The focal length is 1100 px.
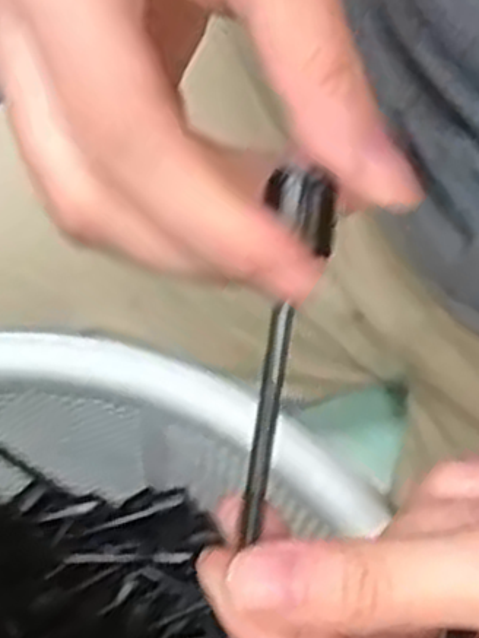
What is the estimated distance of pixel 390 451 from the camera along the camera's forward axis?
486 millimetres

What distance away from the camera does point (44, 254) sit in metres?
0.446

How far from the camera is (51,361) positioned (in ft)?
1.453

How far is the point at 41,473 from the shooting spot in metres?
0.503

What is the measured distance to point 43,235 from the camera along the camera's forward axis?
452 mm

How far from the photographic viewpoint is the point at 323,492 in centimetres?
42.1

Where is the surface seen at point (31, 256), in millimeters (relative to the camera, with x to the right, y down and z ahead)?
(-83, -24, 449)

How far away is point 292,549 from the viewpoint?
8.42 inches

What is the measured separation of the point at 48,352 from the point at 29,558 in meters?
0.097

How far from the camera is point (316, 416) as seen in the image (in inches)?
19.49

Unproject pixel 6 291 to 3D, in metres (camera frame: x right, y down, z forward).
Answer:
(-0.093, -0.010, 0.448)

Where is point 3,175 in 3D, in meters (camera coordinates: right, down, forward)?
(-0.099, -0.059, 0.476)

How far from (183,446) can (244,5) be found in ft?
0.855

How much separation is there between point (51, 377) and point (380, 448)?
0.487ft

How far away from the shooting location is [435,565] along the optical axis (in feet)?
0.681
